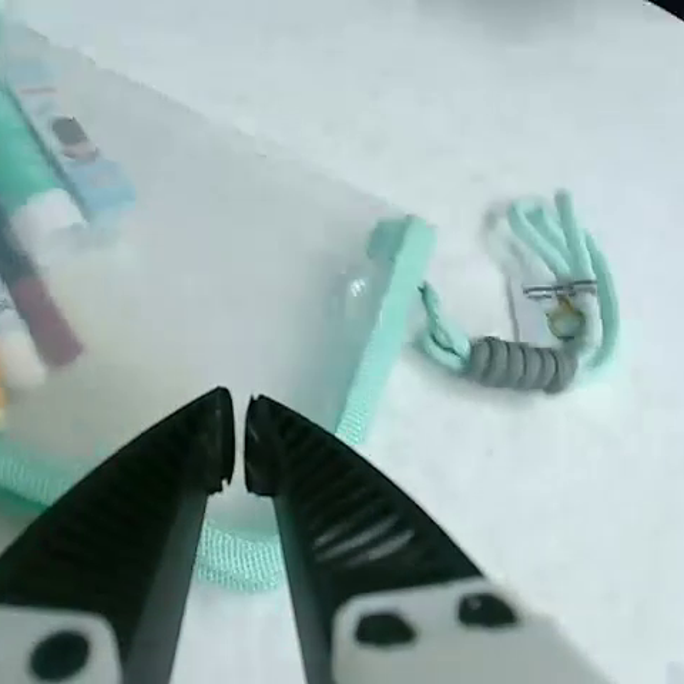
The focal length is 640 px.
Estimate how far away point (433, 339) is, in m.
0.228
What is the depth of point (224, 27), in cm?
28.2
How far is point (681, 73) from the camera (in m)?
0.366
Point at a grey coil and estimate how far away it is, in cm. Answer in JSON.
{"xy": [523, 366], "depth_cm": 22.7}
